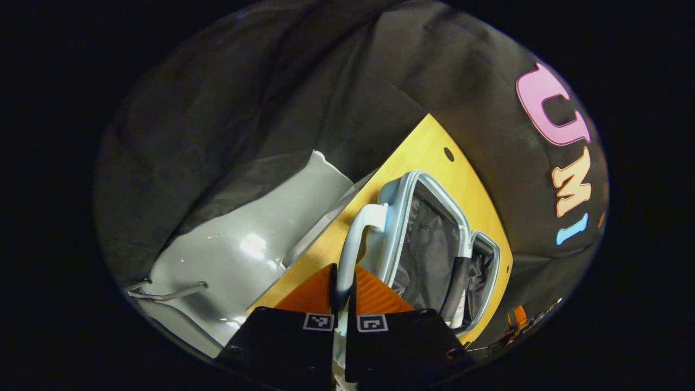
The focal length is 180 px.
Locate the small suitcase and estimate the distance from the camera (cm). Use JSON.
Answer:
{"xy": [434, 244], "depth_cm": 26.2}

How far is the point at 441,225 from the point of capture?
28.0 cm

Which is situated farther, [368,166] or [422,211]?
[368,166]

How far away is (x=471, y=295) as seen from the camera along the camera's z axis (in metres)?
0.319

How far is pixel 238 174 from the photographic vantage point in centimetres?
58.3

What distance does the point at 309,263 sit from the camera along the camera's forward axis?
180mm

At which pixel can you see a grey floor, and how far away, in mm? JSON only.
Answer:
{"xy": [244, 254], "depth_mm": 660}

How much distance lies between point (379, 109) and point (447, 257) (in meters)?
0.629

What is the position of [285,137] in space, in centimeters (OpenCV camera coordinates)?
(-24.5, -27.4, 62.7)

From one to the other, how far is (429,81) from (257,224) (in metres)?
0.966

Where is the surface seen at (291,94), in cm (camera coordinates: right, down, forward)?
(-17.6, -37.1, 43.8)

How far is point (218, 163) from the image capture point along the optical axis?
42.7cm

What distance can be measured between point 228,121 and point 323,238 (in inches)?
15.44

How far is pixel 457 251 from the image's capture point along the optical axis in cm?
27.7

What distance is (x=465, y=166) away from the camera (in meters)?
0.519

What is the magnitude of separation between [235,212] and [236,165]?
28.1 cm

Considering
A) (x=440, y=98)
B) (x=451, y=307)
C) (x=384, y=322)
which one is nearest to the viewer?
(x=384, y=322)

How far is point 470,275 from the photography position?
1.121ft

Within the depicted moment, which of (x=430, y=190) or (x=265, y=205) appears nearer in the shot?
(x=430, y=190)
